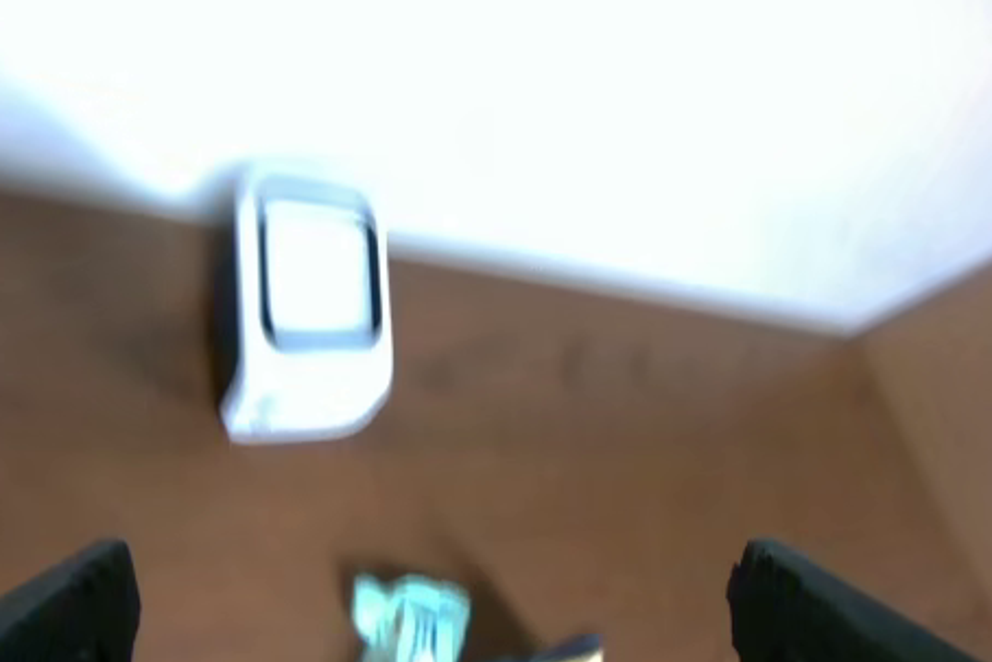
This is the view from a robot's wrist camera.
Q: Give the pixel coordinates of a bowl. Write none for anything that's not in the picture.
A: none
Q: What's the distance from the claw tips to the teal packet? Write none for anything that's not in the picture.
A: 269 mm
